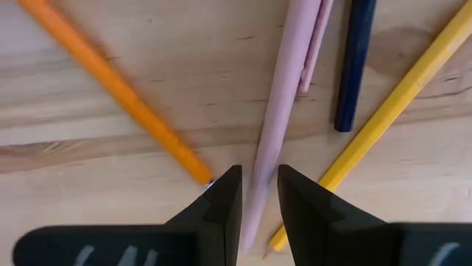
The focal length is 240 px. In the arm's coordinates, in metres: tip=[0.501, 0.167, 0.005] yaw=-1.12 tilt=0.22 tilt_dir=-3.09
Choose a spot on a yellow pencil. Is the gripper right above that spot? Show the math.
Yellow pencil: at (453, 36)
Where the gripper would land: (263, 174)
Offset right in the image ≈ 0.058 m
Offset up in the image ≈ 0.060 m
Image right, in the arm's axes = (cos(yaw), sin(yaw)) = (cos(-1.12), sin(-1.12)) = (0.436, -0.900)
Image up, in the arm's axes = (-sin(yaw), cos(yaw)) = (0.900, 0.436)
Move = offset right · image right + offset up · image up = 0.058 · (0.436, -0.900) + 0.060 · (0.900, 0.436) = (0.079, -0.026) m
Target = tip + move = (0.501, 0.167) + (0.079, -0.026) = (0.580, 0.141) m
Length of the move = √(0.079² + (-0.026)²) = 0.083 m
Lined up (within 0.02 m)? 0.083 ≥ 0.02, so no
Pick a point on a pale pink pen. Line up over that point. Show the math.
Pale pink pen: at (308, 11)
Where the gripper would land: (263, 174)
Offset right in the image ≈ 0.011 m
Offset up in the image ≈ 0.067 m
Image right, in the arm's axes = (cos(yaw), sin(yaw)) = (cos(-1.12), sin(-1.12)) = (0.436, -0.900)
Image up, in the arm's axes = (-sin(yaw), cos(yaw)) = (0.900, 0.436)
Move = offset right · image right + offset up · image up = 0.011 · (0.436, -0.900) + 0.067 · (0.900, 0.436) = (0.065, 0.019) m
Target = tip + move = (0.501, 0.167) + (0.065, 0.019) = (0.566, 0.186) m
Length of the move = √(0.065² + 0.019²) = 0.068 m
Already lined up (within 0.02 m)? 0.068 ≥ 0.02, so no
